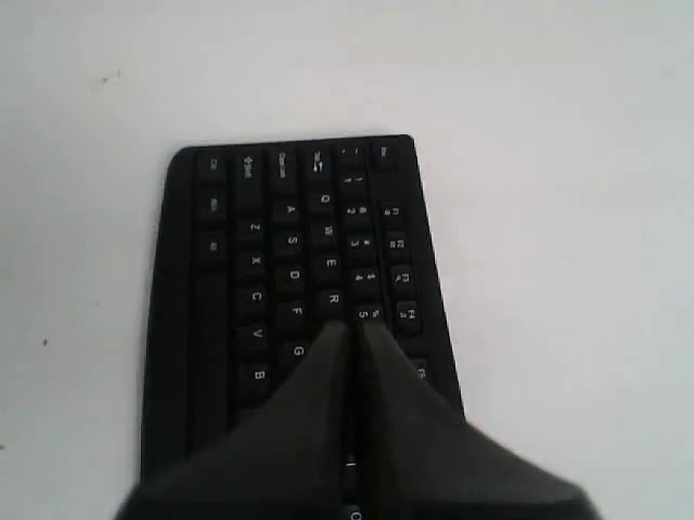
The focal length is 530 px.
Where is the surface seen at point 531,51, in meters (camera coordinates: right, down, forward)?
(0.128, -0.129, 0.372)

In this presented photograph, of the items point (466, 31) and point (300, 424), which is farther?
point (466, 31)

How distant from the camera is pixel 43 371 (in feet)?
0.863

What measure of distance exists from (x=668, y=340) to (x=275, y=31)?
0.304 metres

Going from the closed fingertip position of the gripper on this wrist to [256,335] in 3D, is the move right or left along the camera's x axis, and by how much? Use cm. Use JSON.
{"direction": "left", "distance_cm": 4.5}

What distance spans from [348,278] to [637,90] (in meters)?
0.248

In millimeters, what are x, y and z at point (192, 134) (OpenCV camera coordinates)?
(-93, -62, 324)

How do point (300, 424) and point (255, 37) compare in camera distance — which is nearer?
point (300, 424)

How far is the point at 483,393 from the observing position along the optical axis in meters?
0.272

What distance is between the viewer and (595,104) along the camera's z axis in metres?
0.357

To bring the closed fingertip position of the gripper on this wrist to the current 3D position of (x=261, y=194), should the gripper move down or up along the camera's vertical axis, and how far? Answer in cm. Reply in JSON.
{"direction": "up", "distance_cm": 5.7}

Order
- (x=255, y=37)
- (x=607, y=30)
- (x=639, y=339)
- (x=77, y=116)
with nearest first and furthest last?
(x=639, y=339), (x=77, y=116), (x=255, y=37), (x=607, y=30)

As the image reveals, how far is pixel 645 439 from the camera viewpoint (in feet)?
0.891

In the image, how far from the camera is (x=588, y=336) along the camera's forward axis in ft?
0.954

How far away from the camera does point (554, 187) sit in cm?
32.7

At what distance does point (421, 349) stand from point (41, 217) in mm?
216

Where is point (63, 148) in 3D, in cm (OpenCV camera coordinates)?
(-16.4, -5.2, 31.3)

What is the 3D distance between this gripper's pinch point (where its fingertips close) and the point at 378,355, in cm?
2.6

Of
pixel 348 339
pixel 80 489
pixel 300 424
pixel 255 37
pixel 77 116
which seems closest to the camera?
pixel 300 424

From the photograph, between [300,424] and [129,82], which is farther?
[129,82]

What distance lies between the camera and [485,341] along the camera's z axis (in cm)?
28.4

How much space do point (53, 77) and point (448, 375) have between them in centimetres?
29.3

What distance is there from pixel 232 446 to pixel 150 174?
0.271 meters

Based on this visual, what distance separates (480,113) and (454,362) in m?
0.169

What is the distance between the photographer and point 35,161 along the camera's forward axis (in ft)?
1.012

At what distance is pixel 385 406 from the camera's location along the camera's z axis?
0.079 m

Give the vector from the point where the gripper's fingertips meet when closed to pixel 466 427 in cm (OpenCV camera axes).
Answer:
(1.5, -0.8, -4.6)
